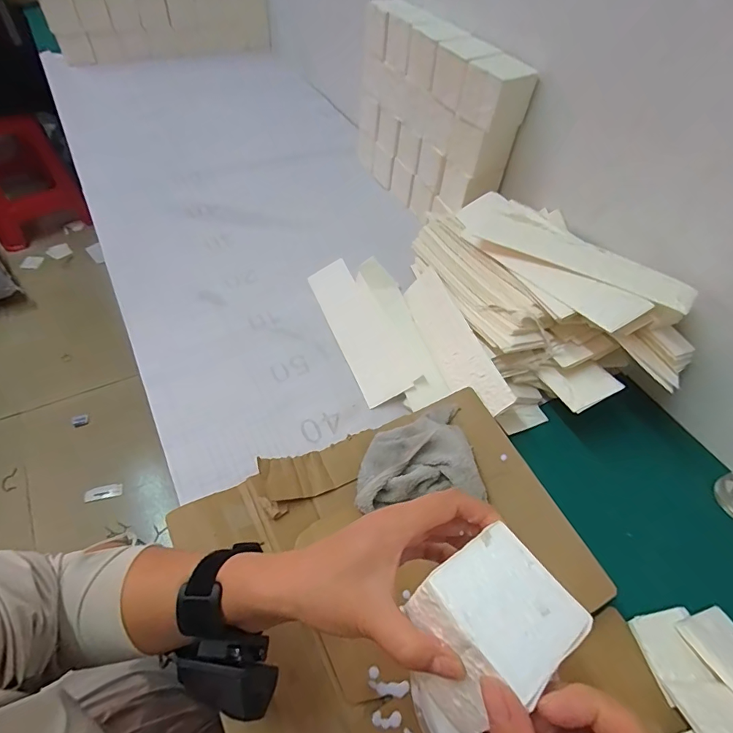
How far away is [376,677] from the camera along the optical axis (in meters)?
0.365

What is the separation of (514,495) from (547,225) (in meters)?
0.350

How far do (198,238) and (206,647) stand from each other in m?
0.599

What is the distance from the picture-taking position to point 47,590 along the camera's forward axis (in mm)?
293

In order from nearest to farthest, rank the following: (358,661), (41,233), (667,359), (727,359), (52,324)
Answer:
(358,661)
(667,359)
(727,359)
(52,324)
(41,233)

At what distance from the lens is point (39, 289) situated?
5.114ft

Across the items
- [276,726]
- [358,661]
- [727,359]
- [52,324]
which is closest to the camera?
[276,726]

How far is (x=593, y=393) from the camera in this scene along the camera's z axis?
50.0 cm

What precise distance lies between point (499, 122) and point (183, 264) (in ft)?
1.667

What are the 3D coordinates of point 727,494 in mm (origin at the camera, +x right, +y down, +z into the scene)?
(423, 150, 505)

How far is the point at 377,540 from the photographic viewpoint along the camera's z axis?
25.6cm

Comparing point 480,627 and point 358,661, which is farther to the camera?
point 358,661

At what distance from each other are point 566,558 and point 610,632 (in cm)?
7.8

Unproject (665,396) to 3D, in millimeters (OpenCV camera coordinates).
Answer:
(407, 40, 586)

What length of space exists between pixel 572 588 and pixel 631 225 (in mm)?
445

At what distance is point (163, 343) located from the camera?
0.583m

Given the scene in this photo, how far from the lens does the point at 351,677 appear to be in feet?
1.189

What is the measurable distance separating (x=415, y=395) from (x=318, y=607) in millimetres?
339

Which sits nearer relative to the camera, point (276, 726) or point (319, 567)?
point (319, 567)

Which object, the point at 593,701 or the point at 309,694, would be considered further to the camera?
the point at 309,694

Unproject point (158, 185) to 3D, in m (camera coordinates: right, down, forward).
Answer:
(-0.360, -0.313, 0.748)

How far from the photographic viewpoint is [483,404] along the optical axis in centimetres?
51.7

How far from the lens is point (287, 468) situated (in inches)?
18.66
